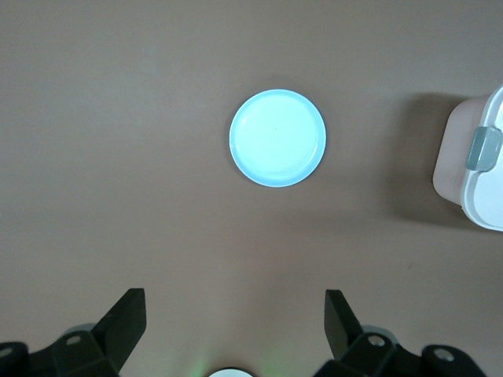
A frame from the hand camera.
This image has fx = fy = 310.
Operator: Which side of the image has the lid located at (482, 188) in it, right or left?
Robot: right
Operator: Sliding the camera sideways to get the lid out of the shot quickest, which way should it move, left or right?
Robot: left
